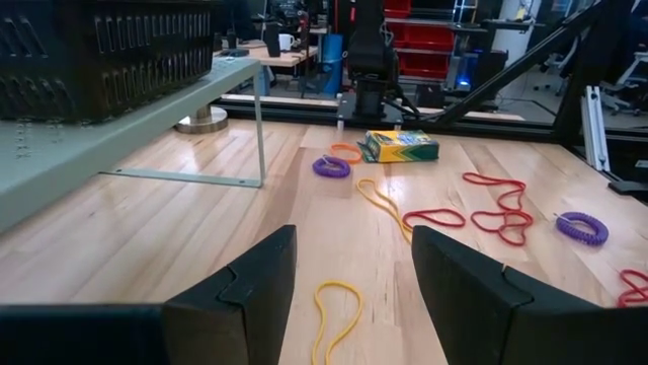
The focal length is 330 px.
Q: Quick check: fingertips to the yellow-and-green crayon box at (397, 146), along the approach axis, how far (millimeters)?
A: 387 millimeters
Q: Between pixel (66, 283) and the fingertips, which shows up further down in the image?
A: Pixel (66, 283)
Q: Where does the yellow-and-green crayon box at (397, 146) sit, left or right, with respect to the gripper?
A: Right
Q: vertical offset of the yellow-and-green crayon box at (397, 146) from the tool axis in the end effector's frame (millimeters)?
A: 58 millimeters down
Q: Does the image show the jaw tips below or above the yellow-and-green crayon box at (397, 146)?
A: Below
